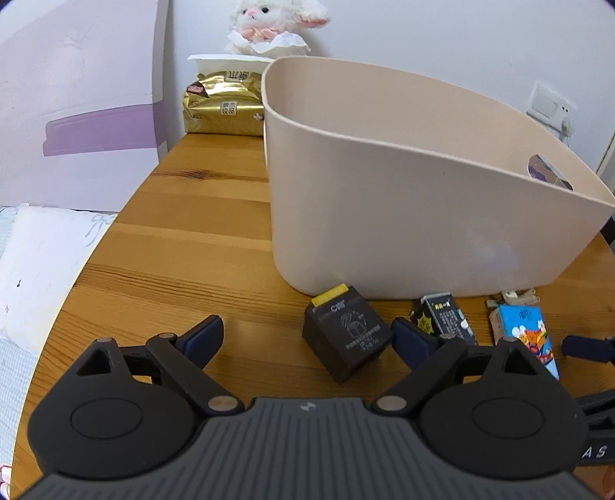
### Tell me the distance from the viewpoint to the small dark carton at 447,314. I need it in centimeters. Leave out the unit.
16.6

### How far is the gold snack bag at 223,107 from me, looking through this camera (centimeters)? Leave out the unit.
32.3

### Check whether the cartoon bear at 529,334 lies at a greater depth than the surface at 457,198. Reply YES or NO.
YES

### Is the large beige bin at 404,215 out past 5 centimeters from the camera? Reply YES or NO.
YES

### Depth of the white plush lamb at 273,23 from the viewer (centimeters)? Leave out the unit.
33.1

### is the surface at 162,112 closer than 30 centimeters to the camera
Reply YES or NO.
NO

